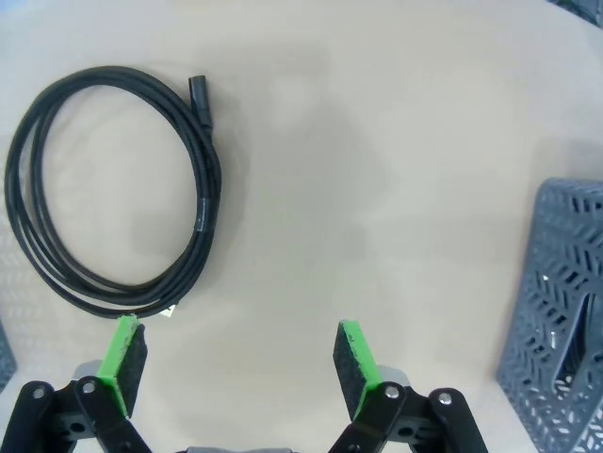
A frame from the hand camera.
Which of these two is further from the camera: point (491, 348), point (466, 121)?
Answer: point (491, 348)
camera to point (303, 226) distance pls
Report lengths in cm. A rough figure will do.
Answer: roughly 22 centimeters
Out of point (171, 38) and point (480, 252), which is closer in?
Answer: point (171, 38)
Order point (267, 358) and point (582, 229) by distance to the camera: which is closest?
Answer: point (582, 229)
